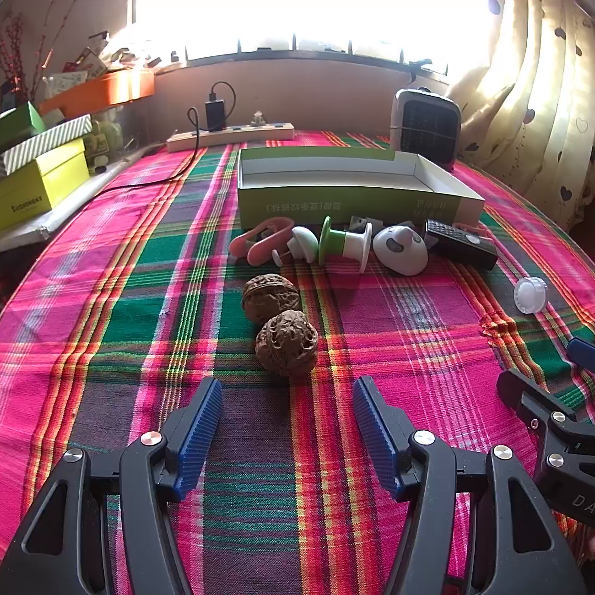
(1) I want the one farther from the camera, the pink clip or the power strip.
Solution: the power strip
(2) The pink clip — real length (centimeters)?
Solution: about 4.6cm
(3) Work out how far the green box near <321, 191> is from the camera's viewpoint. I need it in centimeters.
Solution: about 20.1cm
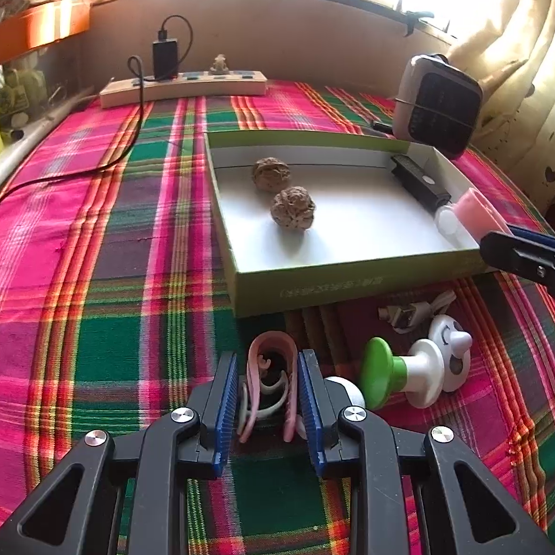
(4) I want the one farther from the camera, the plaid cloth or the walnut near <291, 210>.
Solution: the walnut
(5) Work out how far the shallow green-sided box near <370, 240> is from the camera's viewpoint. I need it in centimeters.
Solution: about 19.4cm
